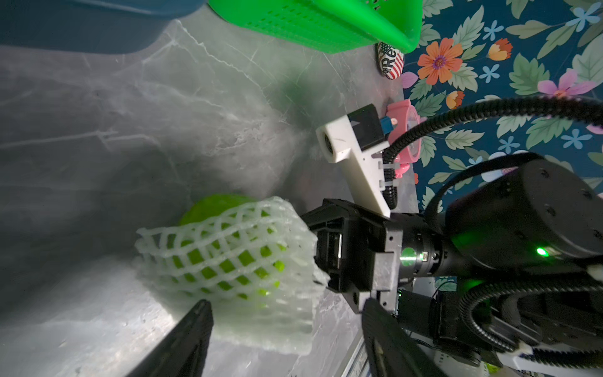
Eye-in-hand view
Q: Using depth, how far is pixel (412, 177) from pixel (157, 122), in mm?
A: 572
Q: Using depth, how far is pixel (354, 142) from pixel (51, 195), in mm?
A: 183
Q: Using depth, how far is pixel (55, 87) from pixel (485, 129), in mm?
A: 698
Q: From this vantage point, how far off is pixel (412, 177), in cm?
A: 54.6
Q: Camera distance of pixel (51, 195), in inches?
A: 4.1
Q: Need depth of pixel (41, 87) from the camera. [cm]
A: 10.3
